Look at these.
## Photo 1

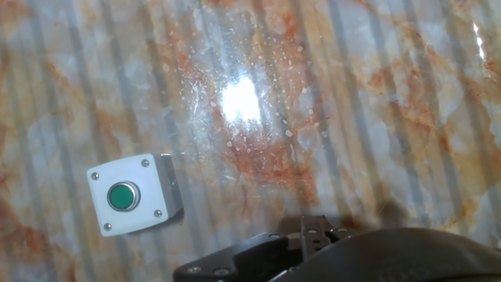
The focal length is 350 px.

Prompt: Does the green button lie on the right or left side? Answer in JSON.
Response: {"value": "left"}

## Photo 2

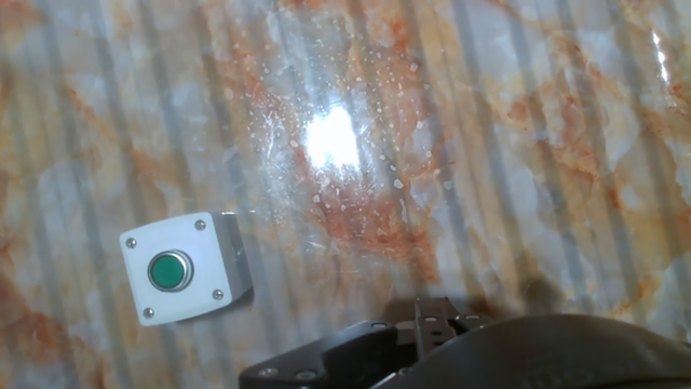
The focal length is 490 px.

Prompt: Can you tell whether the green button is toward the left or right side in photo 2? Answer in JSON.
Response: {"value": "left"}

